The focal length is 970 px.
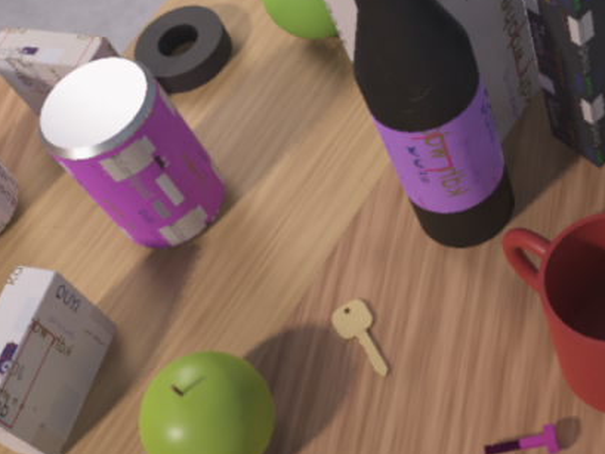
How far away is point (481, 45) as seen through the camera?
0.529 metres

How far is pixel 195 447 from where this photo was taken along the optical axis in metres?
0.493

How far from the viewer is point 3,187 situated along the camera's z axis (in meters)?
0.688

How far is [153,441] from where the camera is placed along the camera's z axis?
503 millimetres

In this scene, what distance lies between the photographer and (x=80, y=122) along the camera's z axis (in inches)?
22.25

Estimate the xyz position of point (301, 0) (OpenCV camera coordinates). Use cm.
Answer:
(-0.1, -15.1, 64.4)

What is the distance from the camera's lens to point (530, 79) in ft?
1.941

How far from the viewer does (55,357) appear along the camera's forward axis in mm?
570

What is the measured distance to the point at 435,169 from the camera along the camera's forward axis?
1.639 ft

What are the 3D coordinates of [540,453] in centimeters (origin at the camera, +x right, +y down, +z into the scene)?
(12.1, 11.5, 48.8)

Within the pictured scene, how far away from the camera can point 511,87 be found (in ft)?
1.890

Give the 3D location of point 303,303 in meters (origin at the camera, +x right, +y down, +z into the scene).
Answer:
(0.001, 0.046, 0.583)
